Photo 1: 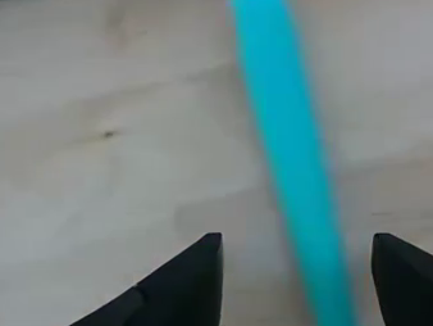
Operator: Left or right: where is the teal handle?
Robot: right
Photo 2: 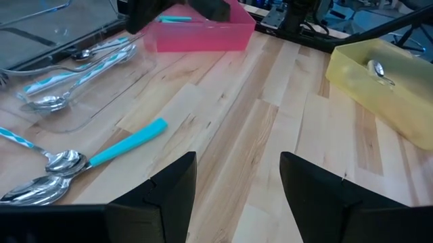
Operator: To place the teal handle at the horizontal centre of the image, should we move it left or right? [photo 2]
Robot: right
